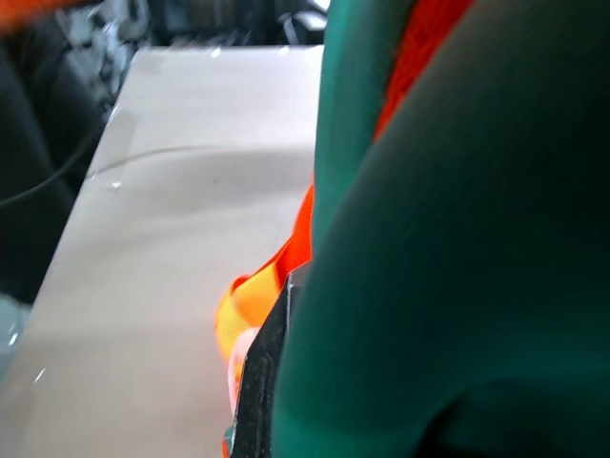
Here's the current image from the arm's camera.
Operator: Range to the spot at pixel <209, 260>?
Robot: It's roughly 283 millimeters from the lens.
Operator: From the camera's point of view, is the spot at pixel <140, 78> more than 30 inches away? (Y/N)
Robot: N
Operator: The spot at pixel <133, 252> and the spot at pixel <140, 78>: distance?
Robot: 342 millimeters or so.
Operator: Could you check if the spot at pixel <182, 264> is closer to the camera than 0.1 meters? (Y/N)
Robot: N
